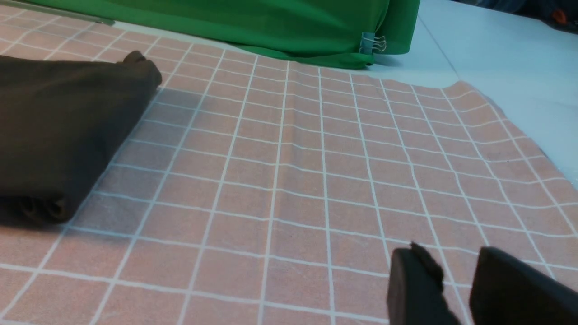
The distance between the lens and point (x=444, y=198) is 0.402 m.
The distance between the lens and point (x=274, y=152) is 0.412 m.
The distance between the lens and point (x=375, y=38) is 0.662 m.
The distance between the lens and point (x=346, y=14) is 0.619 m.
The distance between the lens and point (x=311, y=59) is 0.642 m.
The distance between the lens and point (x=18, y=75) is 0.381 m.
